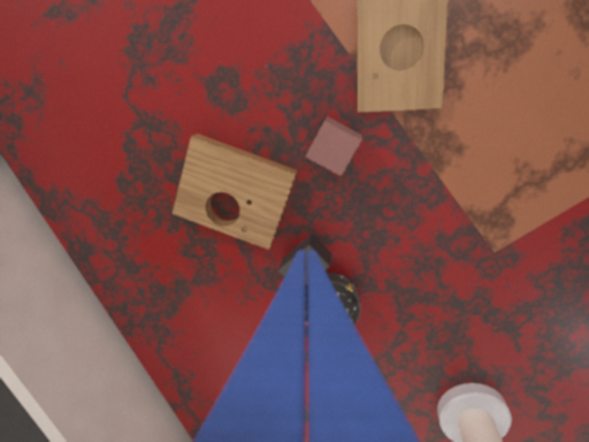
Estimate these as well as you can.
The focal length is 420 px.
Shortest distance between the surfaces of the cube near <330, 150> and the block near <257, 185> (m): 0.028
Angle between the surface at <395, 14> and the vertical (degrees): 90
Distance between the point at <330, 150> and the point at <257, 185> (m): 0.100
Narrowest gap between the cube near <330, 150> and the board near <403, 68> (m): 0.020
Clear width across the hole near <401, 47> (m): 0.044
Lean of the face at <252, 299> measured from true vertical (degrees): 90
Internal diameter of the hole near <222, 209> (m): 0.043
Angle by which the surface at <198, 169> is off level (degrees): 0
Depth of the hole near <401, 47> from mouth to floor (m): 0.009
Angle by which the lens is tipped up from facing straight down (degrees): 21
